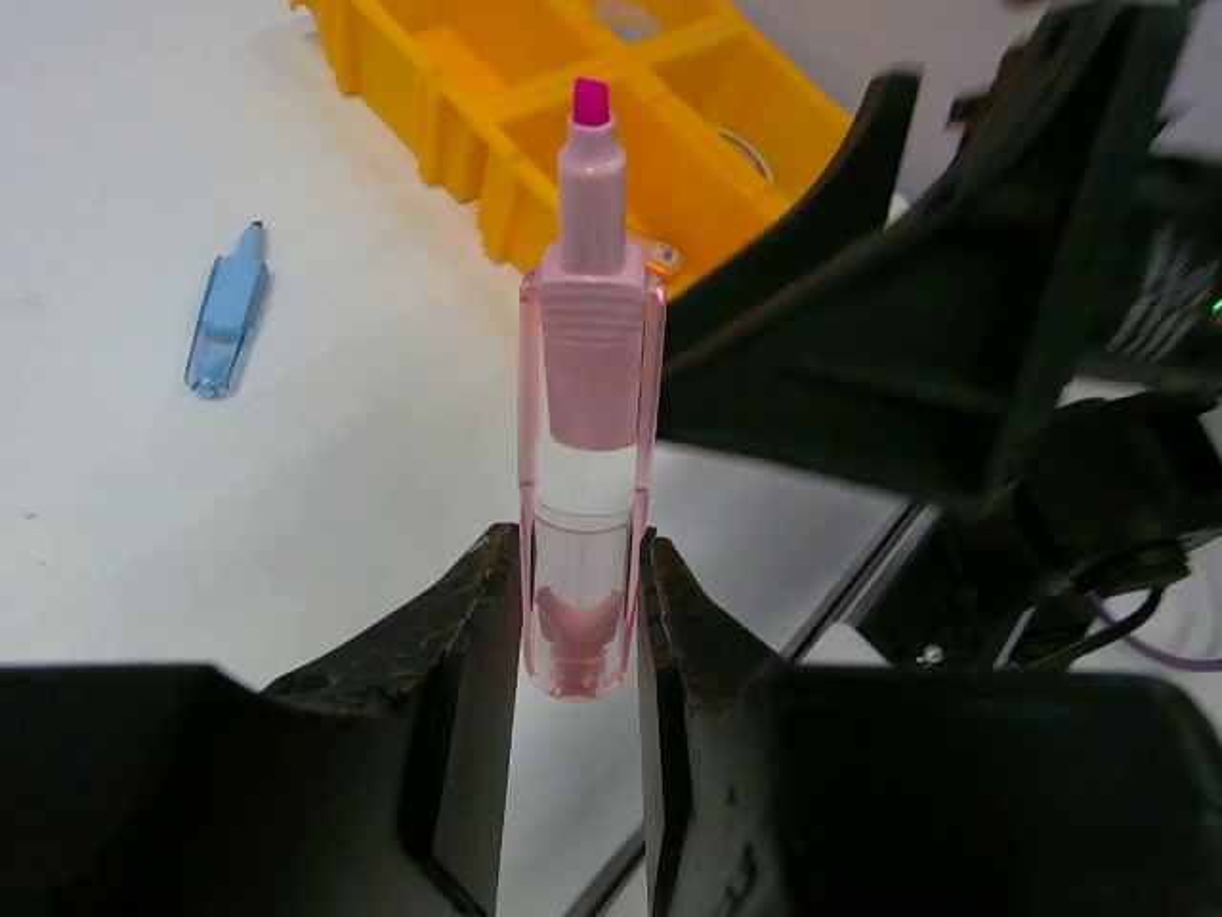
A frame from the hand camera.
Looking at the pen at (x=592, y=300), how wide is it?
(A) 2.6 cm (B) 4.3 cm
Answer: A
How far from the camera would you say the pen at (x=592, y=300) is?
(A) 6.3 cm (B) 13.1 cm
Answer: B
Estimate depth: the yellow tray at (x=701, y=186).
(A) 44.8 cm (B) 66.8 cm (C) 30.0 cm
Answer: A
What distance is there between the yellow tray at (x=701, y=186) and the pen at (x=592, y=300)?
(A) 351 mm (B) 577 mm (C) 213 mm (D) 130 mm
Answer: A
